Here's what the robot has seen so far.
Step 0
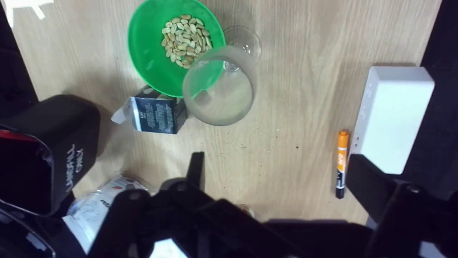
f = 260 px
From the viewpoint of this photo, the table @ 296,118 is fifty-one centimetres away.
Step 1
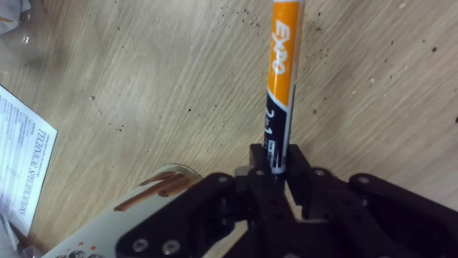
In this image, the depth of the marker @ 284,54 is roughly thirteen centimetres.
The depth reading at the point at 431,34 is sixteen centimetres.
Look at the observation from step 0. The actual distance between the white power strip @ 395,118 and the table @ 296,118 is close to sixteen centimetres.
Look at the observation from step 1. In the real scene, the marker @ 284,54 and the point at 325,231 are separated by eight centimetres, point to point.
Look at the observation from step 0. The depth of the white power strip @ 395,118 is forty-one centimetres.
